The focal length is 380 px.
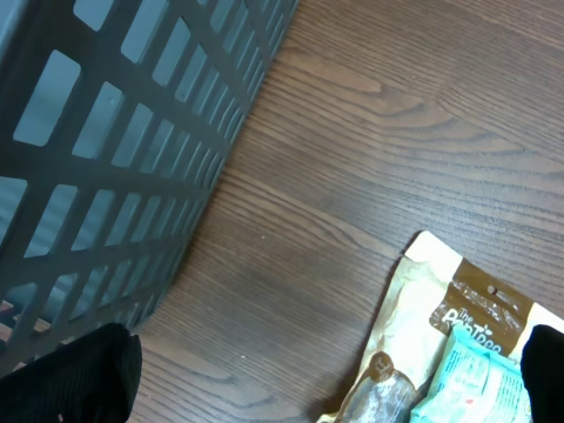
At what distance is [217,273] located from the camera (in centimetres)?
34.1

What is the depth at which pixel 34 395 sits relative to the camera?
2.67 inches

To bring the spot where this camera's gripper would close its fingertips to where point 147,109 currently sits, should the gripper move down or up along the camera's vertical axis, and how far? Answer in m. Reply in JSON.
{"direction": "up", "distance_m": 0.078}

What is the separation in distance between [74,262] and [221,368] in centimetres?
20.7

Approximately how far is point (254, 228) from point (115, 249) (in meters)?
0.148

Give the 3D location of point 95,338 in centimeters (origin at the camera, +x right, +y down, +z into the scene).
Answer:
(-4.0, 2.7, 8.5)

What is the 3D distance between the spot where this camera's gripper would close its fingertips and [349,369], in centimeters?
25.1

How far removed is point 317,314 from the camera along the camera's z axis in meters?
0.326

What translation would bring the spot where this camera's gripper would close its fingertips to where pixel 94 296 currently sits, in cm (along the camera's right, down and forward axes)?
(-10.2, 0.9, 10.6)

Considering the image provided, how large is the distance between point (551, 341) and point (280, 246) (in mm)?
262

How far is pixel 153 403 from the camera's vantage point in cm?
34.6

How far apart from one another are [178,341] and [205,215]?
0.113 metres

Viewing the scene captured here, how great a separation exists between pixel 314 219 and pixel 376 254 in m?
0.061

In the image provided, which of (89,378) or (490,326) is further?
(490,326)

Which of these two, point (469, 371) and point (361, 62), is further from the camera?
point (361, 62)

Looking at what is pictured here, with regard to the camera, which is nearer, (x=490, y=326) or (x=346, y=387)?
(x=490, y=326)

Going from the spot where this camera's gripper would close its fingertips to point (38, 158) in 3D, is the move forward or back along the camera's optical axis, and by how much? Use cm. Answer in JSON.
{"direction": "forward", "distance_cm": 2.7}

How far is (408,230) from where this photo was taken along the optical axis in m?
0.317

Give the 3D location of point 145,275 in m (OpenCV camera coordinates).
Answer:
(-0.089, 0.042, 0.258)

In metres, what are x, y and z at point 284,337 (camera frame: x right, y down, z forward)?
(0.003, 0.109, 0.330)

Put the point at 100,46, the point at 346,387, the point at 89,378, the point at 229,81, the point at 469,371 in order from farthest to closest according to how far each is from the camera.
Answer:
the point at 346,387, the point at 469,371, the point at 229,81, the point at 100,46, the point at 89,378

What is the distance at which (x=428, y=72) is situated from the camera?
320 millimetres

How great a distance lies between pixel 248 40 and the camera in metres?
0.243

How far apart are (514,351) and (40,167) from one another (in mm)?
331

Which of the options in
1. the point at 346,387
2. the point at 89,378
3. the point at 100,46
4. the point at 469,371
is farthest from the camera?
the point at 346,387

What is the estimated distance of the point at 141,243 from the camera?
231 millimetres

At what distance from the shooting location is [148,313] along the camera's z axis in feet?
1.033
